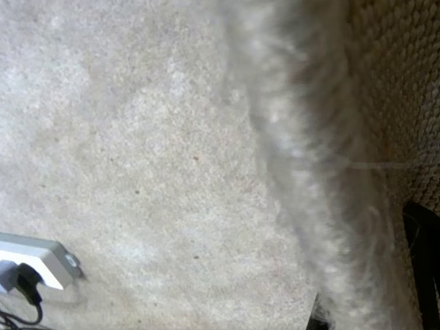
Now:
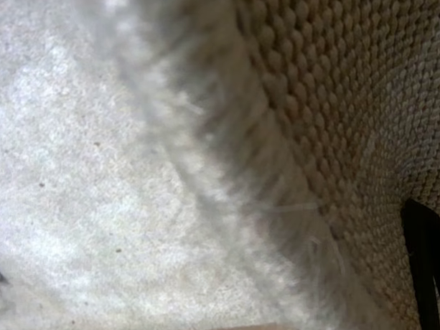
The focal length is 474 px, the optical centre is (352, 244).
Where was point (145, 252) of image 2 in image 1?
[221, 261]
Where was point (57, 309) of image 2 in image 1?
[126, 307]
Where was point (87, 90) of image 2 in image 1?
[196, 110]
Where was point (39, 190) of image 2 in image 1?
[134, 196]
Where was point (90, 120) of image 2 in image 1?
[194, 137]
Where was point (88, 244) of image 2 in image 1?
[169, 249]
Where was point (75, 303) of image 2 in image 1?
[144, 303]
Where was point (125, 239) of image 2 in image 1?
[205, 247]
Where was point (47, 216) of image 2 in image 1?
[136, 220]
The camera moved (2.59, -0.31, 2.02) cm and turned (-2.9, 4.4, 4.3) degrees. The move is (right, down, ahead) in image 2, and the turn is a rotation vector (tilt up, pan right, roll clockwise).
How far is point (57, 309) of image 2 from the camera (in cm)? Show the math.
In image 1: (126, 307)
Lens distortion: too large to triangulate
Depth: about 55.9 cm
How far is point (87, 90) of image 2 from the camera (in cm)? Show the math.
In image 1: (196, 110)
Lens distortion: too large to triangulate
Depth: about 29.0 cm
